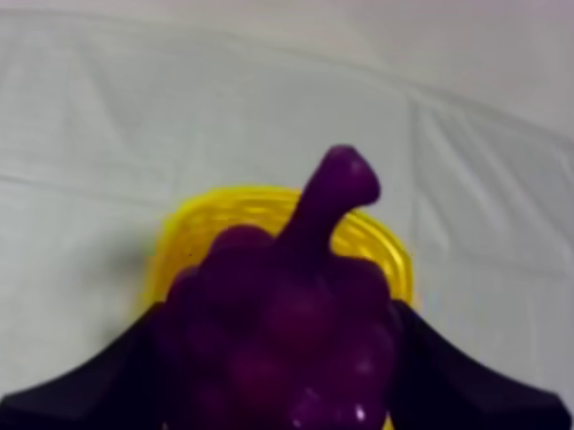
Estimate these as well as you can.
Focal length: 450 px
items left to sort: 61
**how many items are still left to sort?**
there are 61 items left to sort.

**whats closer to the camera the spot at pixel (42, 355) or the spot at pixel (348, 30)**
the spot at pixel (42, 355)

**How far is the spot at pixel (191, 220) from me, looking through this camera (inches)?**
10.8 in

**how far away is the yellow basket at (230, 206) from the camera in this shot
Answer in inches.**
11.1 in

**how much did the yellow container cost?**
can't tell from a photo.

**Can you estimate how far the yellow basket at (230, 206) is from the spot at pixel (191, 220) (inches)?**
1.0 in

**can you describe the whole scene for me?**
a dark gripper is at the bottom of the view with a glossy purple bunch of fake grapes between its fingers. behind the grapes there's a yellow container sitting on a whitish, creased covering. the picture is a bit blurry.

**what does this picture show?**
a shiny purple toy bunch of grapes held between dark gripper fingers, with a yellow container behind it on a pale surface.

